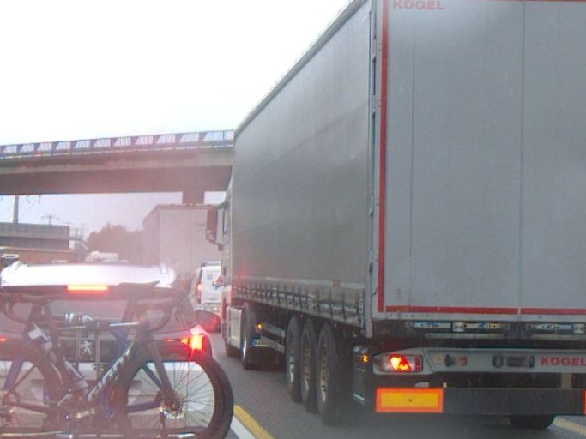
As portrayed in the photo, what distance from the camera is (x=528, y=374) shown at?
47.5 ft

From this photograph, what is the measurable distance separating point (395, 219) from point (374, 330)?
91cm

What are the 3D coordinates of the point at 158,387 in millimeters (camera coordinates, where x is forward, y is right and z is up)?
(8368, -820, -974)

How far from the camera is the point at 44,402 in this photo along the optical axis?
8.00 meters

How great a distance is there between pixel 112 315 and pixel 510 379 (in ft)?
24.2

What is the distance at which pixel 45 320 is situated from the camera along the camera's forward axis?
7.83 metres

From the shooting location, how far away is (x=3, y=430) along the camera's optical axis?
24.9 ft

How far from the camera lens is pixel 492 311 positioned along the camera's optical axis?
464 inches

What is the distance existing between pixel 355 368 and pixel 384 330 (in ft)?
1.32

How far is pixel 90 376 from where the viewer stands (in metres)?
8.29

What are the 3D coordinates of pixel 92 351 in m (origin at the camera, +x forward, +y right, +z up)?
(8.20, -1.20, -0.75)

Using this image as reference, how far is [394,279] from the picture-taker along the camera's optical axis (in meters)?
11.7

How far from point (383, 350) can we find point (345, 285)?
1765mm

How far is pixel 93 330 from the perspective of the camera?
793 cm

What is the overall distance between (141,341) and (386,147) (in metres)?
4.22

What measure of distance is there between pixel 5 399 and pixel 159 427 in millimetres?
901

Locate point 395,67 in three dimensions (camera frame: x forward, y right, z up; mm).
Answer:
(11752, 841, 1208)

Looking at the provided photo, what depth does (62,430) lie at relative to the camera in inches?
303
